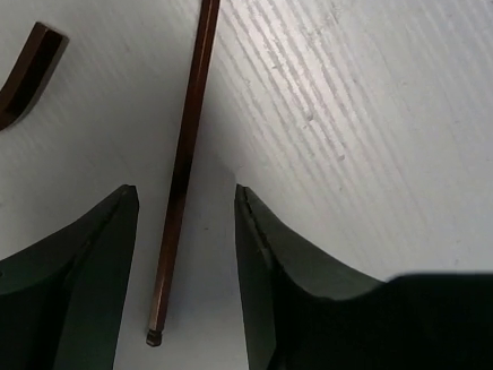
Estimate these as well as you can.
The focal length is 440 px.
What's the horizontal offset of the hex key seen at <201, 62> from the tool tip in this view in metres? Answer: 0.005 to the right
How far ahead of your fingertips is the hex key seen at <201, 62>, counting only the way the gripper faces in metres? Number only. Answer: 0.032
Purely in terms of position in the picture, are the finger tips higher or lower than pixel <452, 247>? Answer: higher
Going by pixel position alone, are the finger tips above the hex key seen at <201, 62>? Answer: no
